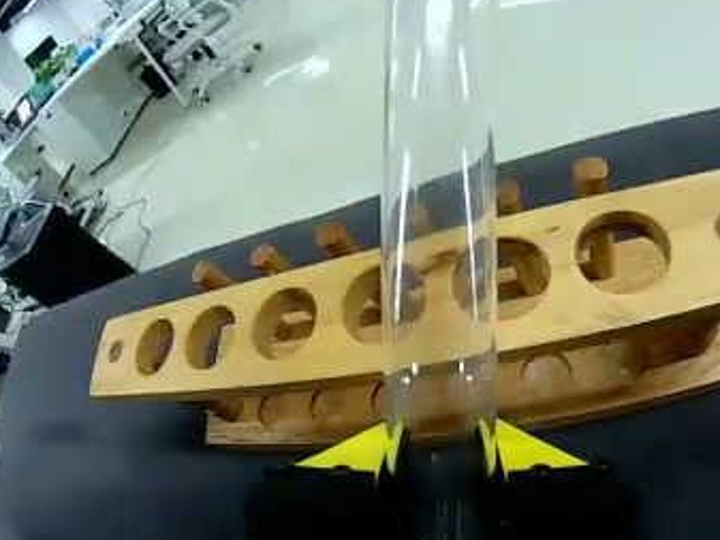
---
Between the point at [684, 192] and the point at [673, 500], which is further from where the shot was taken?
The point at [673, 500].
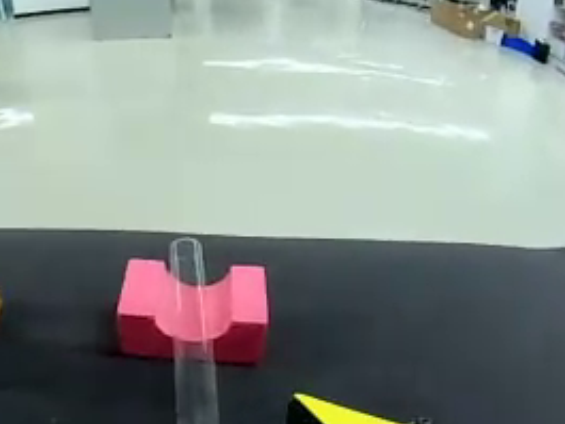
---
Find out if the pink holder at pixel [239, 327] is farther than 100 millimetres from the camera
Yes.
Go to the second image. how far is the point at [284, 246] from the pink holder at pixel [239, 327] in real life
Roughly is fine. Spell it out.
One hundred fourteen millimetres.
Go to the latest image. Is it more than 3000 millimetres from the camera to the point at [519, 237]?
No.
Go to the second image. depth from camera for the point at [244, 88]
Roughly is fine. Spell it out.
Two thousand seven hundred fifty-eight millimetres.
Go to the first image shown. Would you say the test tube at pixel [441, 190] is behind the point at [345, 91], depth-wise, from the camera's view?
No.
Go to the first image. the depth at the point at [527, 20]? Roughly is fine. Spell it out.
One thousand seven hundred millimetres.
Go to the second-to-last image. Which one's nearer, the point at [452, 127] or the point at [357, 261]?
The point at [452, 127].
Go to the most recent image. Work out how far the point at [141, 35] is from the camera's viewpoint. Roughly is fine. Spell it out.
Three thousand four hundred forty-four millimetres.
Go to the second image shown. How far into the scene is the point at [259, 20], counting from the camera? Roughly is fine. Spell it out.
Four thousand two hundred forty millimetres.
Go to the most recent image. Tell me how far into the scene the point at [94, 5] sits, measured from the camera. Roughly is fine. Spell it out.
Three thousand two hundred twelve millimetres.
